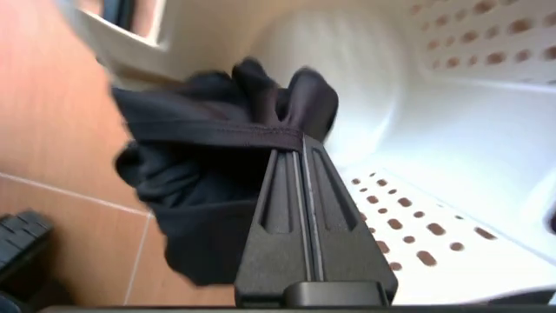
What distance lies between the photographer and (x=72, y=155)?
1.762ft

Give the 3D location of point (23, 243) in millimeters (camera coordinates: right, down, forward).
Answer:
(-421, 143, 472)

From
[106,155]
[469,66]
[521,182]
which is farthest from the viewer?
[106,155]

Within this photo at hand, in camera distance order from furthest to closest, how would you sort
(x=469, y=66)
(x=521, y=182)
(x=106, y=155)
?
(x=106, y=155) → (x=469, y=66) → (x=521, y=182)

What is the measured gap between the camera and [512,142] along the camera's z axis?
319 millimetres

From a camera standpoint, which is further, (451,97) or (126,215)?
(126,215)

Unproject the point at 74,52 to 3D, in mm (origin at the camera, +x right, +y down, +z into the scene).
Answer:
(-350, -185, 490)

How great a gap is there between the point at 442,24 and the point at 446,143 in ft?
0.593

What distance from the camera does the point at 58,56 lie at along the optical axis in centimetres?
48.9

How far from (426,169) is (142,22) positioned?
1.698 feet

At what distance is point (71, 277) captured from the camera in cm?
59.1

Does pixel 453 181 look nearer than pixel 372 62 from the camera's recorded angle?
Yes

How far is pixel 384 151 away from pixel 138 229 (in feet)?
1.659

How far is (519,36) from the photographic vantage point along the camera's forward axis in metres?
0.330

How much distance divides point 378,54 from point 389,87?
0.062 m

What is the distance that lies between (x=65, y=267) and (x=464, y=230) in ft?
2.328

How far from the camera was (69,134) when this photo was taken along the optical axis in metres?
0.526

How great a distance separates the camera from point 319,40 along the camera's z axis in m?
0.488

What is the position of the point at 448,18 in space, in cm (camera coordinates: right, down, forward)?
(25.2, -20.2, 40.3)

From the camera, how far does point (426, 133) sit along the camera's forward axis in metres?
0.430

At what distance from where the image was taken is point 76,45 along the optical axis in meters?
0.487

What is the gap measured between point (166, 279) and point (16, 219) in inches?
11.72

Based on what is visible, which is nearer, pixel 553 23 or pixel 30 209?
pixel 553 23
